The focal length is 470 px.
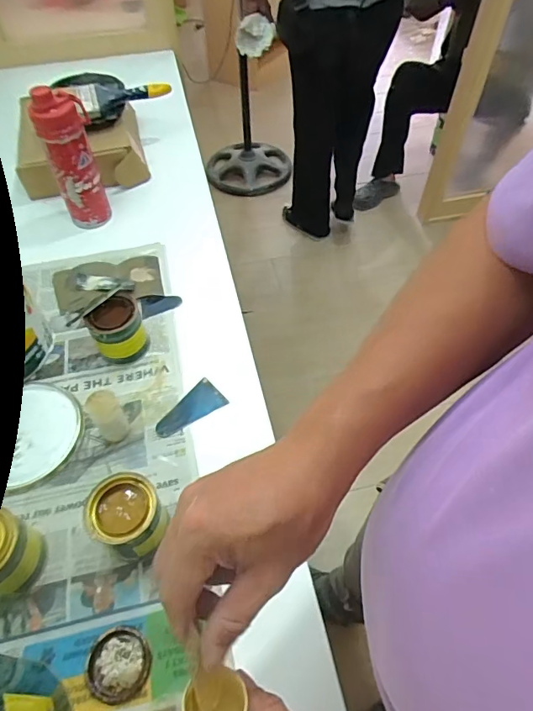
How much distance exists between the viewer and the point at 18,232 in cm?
78.8

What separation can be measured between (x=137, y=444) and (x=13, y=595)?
196 mm

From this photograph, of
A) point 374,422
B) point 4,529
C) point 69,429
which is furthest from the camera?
point 69,429

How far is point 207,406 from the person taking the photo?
617 millimetres

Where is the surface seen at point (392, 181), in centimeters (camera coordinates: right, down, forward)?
(54.8, -75.6, 203.5)

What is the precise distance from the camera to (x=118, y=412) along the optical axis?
567mm

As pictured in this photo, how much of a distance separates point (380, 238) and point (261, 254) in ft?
1.594

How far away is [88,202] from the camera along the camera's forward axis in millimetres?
765

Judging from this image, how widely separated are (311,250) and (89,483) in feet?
4.806

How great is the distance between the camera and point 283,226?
194.5cm

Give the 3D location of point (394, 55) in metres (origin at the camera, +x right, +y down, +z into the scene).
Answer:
(0.673, -1.573, 2.452)

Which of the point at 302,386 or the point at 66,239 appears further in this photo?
the point at 302,386

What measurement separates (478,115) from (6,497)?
199.4cm

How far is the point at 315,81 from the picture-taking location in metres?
1.423

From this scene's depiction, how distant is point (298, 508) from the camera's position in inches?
10.73

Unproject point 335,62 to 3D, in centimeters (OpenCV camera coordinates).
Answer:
(20.1, -85.9, 136.9)

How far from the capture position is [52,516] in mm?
532

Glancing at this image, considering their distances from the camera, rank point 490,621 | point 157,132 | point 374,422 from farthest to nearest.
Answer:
1. point 157,132
2. point 374,422
3. point 490,621

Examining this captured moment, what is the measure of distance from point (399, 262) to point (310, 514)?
5.502ft

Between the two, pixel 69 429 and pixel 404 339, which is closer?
pixel 404 339

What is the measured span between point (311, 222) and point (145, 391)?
1564mm

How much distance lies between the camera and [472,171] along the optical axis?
1905mm
